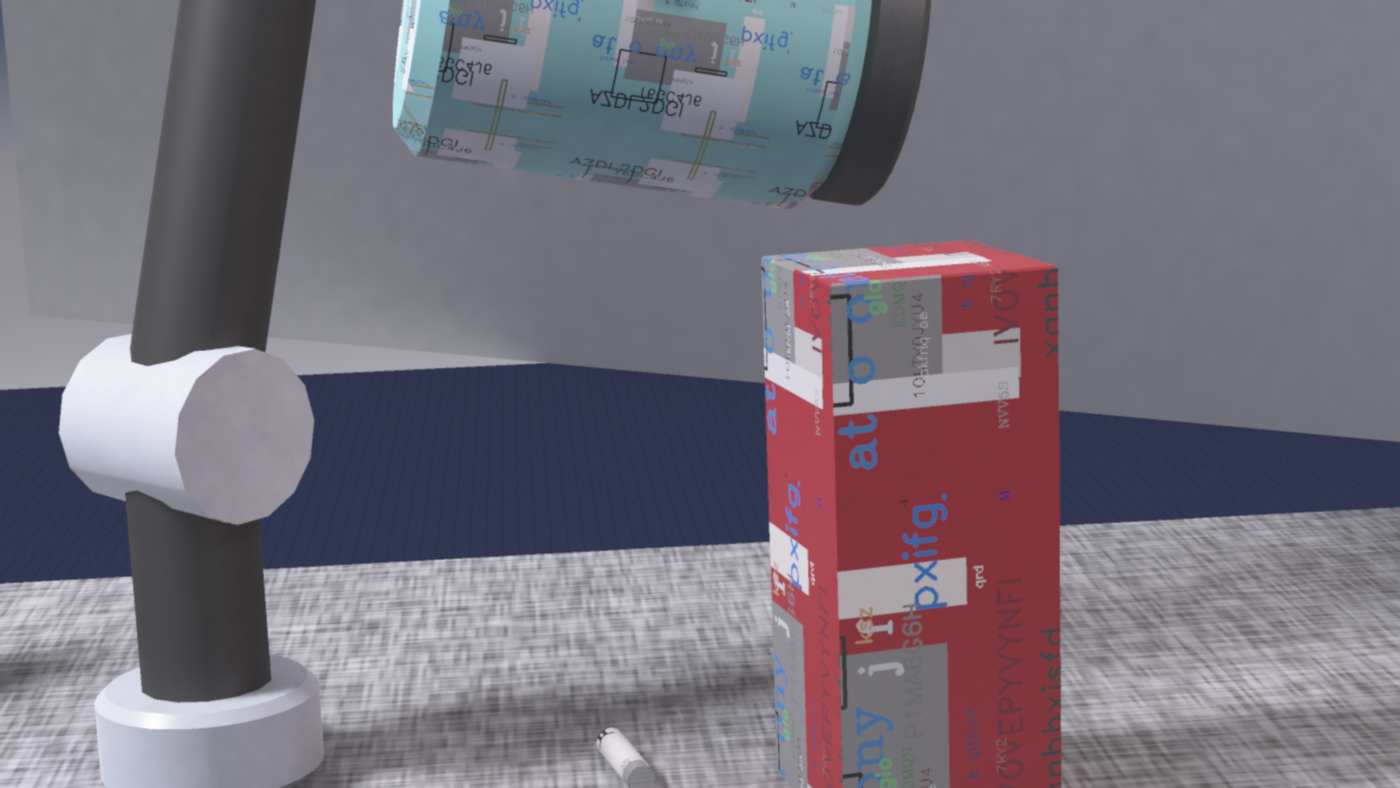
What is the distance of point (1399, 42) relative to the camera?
4287 millimetres

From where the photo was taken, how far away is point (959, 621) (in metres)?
0.801

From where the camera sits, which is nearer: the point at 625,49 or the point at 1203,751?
the point at 625,49

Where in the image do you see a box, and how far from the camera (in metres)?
(914, 516), 0.790 metres

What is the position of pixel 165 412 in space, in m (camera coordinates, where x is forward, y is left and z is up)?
(0.826, 0.181, -0.006)

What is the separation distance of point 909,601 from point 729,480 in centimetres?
351.6

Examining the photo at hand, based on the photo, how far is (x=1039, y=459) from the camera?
799 millimetres

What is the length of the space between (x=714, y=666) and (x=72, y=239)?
557.8cm

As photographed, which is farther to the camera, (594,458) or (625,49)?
(594,458)

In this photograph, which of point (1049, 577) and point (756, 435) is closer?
point (1049, 577)

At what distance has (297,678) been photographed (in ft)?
2.902

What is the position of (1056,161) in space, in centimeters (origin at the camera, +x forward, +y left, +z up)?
(470.0, -68.8, 44.9)

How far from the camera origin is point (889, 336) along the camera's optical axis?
2.546ft

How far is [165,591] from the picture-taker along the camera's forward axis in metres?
0.855

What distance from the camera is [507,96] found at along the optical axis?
22.45 inches

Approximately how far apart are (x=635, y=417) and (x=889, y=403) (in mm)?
4097

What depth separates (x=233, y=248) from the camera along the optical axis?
2.777 ft
